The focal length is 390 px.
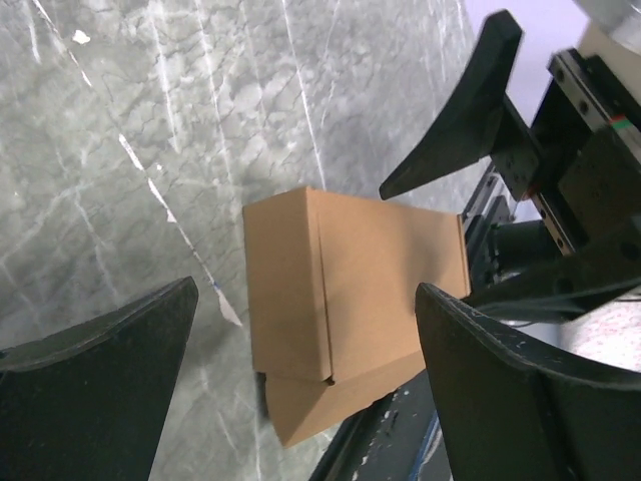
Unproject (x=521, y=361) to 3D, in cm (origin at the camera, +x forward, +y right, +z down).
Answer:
(7.6, 4.0, 2.3)

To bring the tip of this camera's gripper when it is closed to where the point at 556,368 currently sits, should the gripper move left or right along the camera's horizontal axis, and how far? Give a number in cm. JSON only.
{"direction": "right", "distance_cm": 5.0}

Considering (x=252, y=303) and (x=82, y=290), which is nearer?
(x=82, y=290)

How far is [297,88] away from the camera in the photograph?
0.879 feet

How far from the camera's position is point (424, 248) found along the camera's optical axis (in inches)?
10.32

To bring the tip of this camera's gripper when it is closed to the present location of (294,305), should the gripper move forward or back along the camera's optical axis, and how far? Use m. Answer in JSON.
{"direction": "forward", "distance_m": 0.039}

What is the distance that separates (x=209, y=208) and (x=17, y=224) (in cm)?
8.3

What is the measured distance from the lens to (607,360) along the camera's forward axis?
68.5 cm

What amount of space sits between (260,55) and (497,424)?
0.782ft

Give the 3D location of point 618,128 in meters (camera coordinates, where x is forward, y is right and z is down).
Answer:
(0.153, 0.118, -0.045)

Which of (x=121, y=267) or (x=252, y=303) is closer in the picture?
(x=121, y=267)

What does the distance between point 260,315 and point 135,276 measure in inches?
2.56

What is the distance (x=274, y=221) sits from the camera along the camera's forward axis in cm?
19.9

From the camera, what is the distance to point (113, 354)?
9.1 centimetres

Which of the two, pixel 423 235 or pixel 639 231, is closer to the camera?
pixel 639 231

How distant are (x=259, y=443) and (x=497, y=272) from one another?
0.387 meters

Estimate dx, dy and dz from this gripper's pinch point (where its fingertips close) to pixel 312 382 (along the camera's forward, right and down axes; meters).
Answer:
(0.032, 0.003, 0.047)

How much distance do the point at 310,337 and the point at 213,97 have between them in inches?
5.45

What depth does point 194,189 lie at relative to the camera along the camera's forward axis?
0.198 metres

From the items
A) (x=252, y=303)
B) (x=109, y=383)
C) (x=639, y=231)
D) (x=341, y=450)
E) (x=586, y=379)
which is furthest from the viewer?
(x=341, y=450)

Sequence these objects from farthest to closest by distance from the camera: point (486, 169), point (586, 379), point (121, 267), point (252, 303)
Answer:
point (486, 169)
point (252, 303)
point (121, 267)
point (586, 379)

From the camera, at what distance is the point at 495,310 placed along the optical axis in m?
0.202

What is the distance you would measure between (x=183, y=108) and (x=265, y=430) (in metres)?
0.176

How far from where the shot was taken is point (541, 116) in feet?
0.682

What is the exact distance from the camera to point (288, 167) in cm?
25.2

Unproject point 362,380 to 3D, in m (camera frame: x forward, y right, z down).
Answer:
(0.201, 0.022, 0.070)

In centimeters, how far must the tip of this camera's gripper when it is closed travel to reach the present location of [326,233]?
4.7
